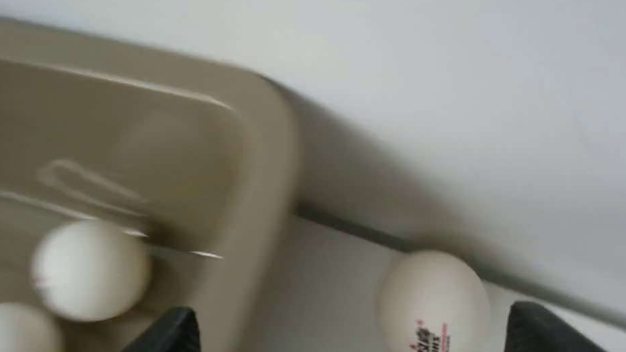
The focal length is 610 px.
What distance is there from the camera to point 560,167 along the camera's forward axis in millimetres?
159

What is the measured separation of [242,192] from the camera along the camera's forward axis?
0.546ft

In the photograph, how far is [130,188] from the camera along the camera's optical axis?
0.248m

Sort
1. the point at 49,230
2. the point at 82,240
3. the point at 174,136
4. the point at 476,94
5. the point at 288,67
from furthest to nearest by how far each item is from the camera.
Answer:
the point at 49,230, the point at 82,240, the point at 174,136, the point at 288,67, the point at 476,94

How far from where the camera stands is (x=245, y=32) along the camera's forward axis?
0.166 metres

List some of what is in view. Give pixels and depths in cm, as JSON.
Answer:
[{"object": "bin", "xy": [265, 153], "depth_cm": 16.9}]

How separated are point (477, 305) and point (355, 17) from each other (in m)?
0.109

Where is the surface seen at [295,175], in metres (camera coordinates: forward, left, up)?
(0.165, 0.005, 0.000)

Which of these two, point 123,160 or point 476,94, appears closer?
point 476,94

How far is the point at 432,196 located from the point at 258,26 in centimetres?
8.4

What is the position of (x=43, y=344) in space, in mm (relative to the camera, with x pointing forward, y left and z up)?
(235, 102, -64)

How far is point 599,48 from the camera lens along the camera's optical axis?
119mm

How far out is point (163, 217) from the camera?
0.256m

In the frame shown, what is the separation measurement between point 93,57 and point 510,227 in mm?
144

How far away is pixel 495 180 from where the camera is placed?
0.179 metres

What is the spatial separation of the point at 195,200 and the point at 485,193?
0.109 m

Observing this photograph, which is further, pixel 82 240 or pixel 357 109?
pixel 82 240

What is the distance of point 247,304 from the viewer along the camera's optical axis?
151mm
